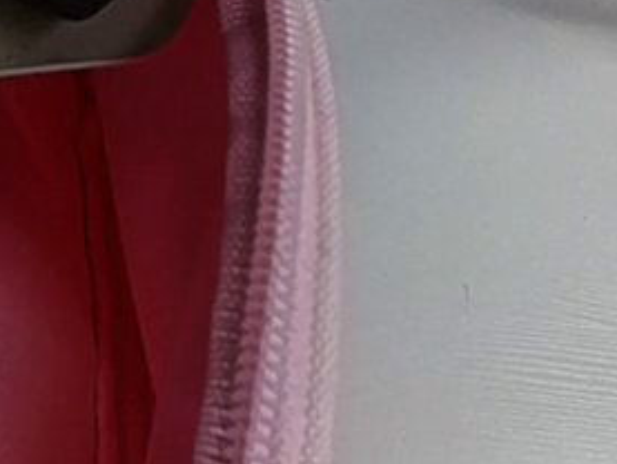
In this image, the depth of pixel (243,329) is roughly 6.8 centimeters.
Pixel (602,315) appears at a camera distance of 41.1 centimeters.
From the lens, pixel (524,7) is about 51.9 centimeters away.
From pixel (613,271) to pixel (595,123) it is 10.5 centimeters.
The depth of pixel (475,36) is 50.7 centimeters.
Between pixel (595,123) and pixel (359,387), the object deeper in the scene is pixel (595,123).
